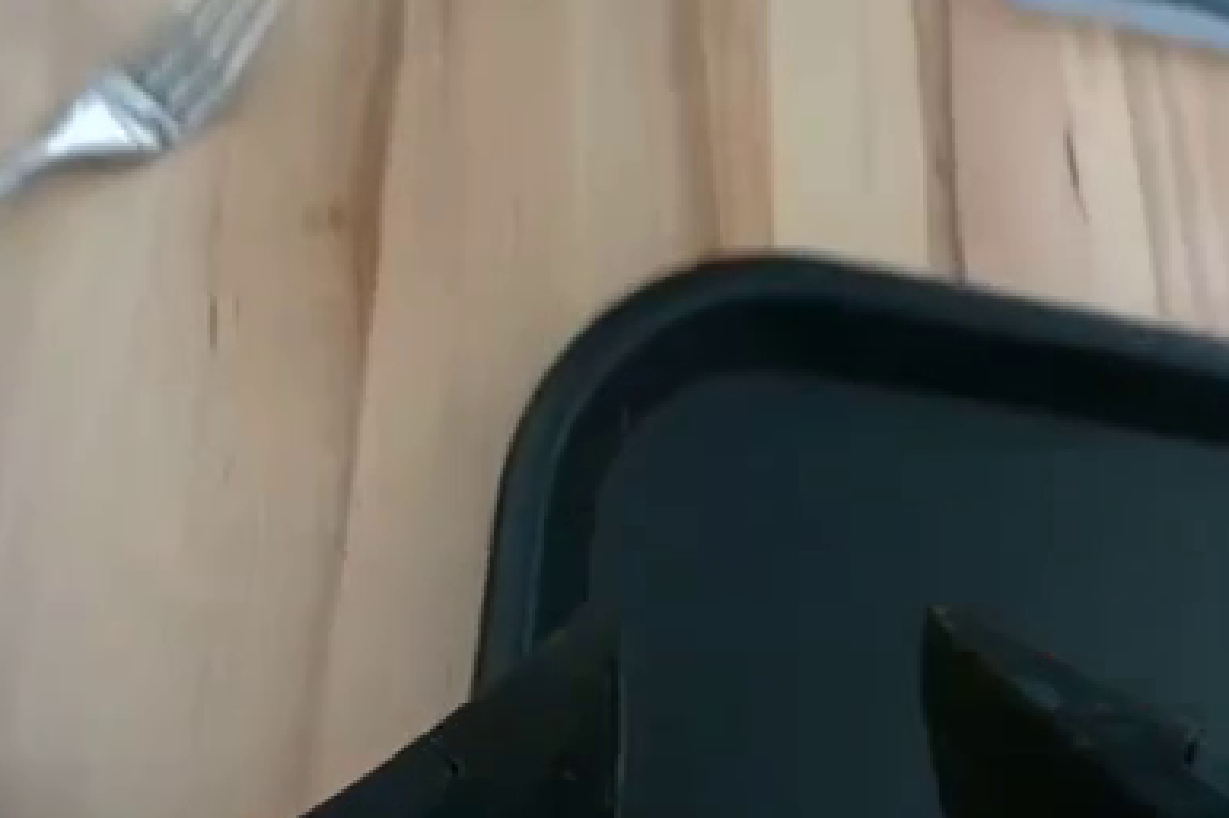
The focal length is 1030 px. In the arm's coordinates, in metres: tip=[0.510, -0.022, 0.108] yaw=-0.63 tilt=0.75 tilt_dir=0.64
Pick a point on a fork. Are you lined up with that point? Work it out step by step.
Fork: at (119, 119)
Where the gripper would land, going straight down: (599, 739)
Offset right in the image ≈ -0.110 m
Offset up in the image ≈ 0.125 m
Image right, in the arm's axes = (cos(yaw), sin(yaw)) = (cos(-0.63), sin(-0.63)) = (0.808, -0.589)
Image up, in the arm's axes = (-sin(yaw), cos(yaw)) = (0.589, 0.808)
Move = offset right × image right + offset up × image up = -0.110 × (0.808, -0.589) + 0.125 × (0.589, 0.808) = (-0.015, 0.166) m
New position = tip + move = (0.510, -0.022) + (-0.015, 0.166) = (0.495, 0.144) m
Length of the move = √((-0.015)² + 0.166²) = 0.167 m
Lined up (within 0.02 m)? 0.167 ≥ 0.02, so no
